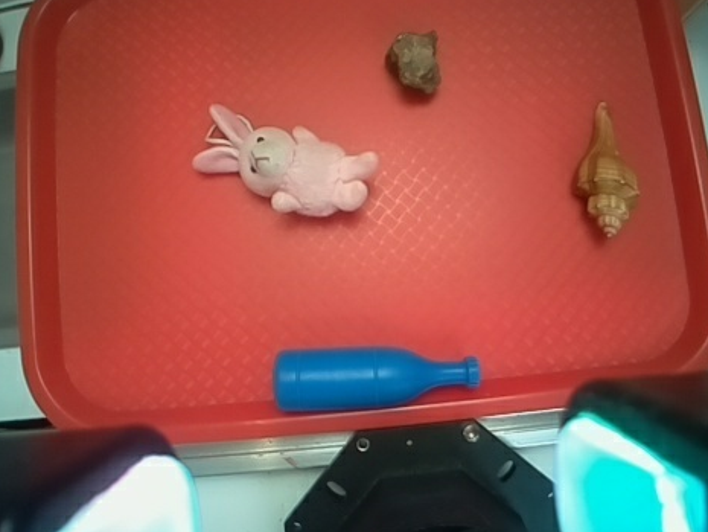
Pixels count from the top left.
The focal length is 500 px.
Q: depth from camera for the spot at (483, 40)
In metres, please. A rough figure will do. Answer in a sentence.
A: The range from the camera to the spot at (483, 40) is 0.31 m.
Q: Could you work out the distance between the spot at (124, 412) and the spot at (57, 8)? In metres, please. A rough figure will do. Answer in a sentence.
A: The actual distance between the spot at (124, 412) and the spot at (57, 8) is close to 0.25 m.
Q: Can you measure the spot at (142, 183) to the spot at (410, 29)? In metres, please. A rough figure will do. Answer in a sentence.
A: Between the spot at (142, 183) and the spot at (410, 29), the distance is 0.19 m.
